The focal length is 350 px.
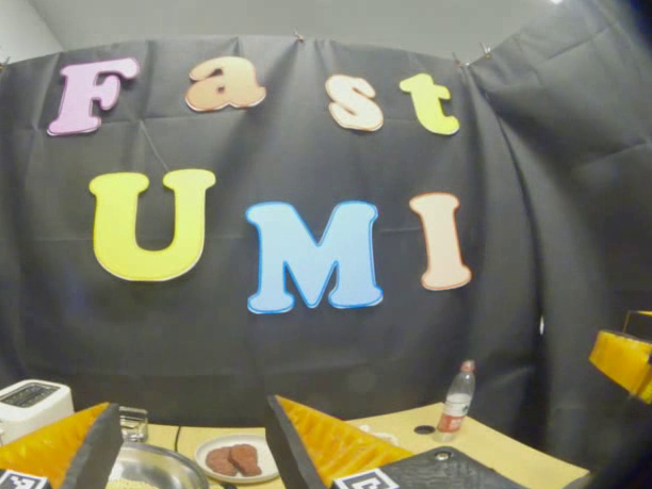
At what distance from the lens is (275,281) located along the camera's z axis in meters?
0.887

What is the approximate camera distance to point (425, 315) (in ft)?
3.348

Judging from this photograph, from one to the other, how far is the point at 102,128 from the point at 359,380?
3.755ft

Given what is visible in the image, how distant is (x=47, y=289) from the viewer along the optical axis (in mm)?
674

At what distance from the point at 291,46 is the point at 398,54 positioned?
1.506 feet

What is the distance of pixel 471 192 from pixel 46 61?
164.4cm

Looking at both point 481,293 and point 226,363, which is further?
point 481,293

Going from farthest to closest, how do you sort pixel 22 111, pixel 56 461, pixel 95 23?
pixel 95 23 > pixel 22 111 > pixel 56 461

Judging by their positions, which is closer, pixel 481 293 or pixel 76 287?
pixel 76 287

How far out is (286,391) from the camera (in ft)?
2.855

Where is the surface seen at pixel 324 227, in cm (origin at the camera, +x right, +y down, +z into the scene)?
(-0.3, -5.3, 95.5)

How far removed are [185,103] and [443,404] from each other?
52.80 inches

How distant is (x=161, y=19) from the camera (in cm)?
159.2

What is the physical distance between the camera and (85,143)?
0.765 m

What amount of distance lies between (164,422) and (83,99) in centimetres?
117.2

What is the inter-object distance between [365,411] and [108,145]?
118.6 centimetres

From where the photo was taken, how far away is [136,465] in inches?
16.17

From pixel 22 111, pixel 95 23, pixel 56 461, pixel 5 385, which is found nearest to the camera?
pixel 56 461

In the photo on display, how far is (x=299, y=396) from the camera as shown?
879 mm

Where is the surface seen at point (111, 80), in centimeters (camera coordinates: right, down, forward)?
(-64.2, -62.8, 82.4)

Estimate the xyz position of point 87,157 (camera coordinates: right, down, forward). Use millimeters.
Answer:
(-656, -294, 762)

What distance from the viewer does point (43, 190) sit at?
2.298 ft
